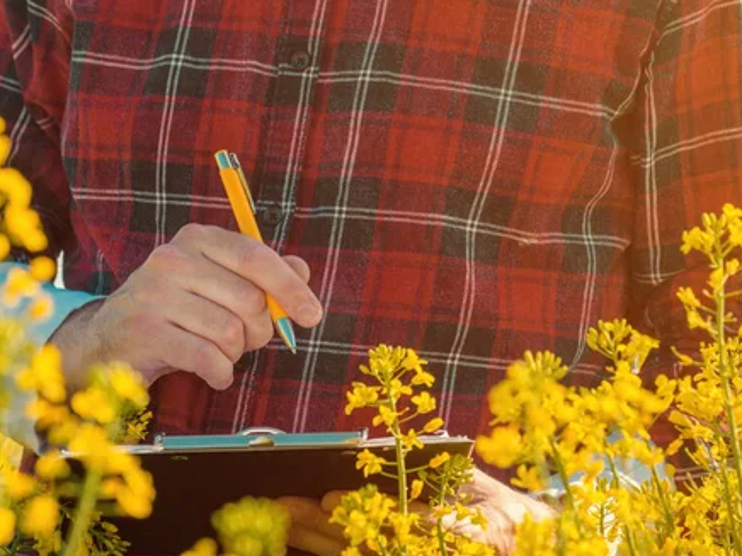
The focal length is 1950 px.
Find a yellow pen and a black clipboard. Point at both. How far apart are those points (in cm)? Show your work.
Yellow pen: pixel (251, 230), depth: about 128.8 cm
Black clipboard: pixel (254, 476), depth: about 116.2 cm
Offset in the image plane: about 15.4 cm
Depth offset = 128.8 - 116.2 = 12.6 cm
Total distance = sqrt(offset in the image plane^2 + depth offset^2) = sqrt(15.4^2 + 12.6^2) = 19.9 cm
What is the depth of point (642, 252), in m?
1.55
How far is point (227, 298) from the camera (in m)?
1.27
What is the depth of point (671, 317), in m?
1.51
